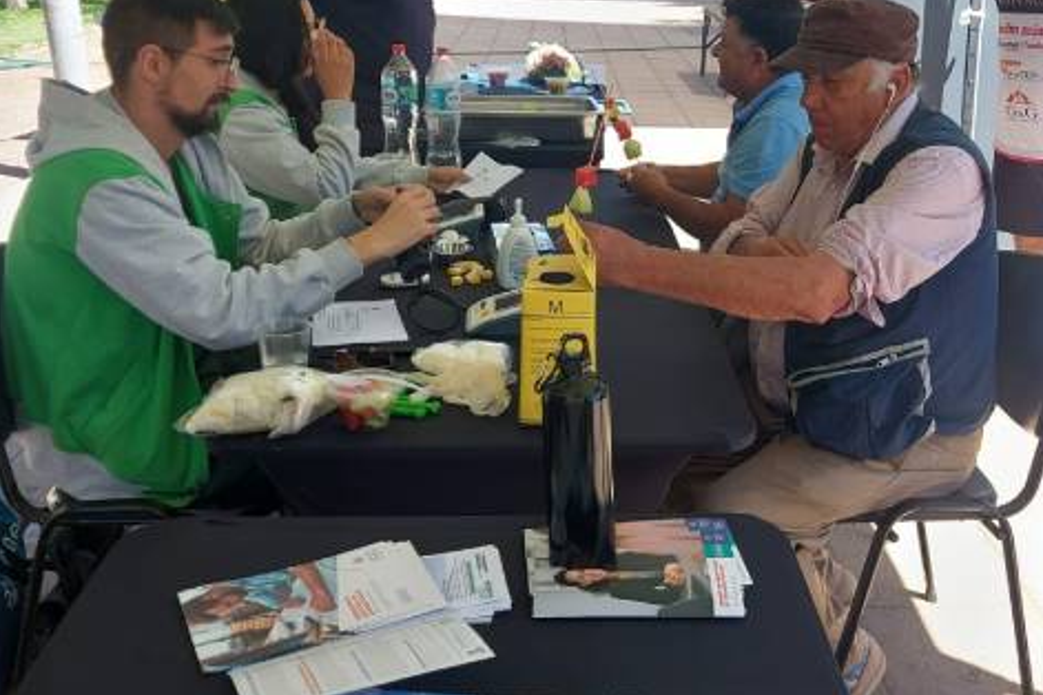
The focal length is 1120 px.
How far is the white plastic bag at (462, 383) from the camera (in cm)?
189.2
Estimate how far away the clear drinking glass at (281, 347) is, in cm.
208.6
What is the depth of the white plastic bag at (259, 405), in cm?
175.4
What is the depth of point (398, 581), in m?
1.366
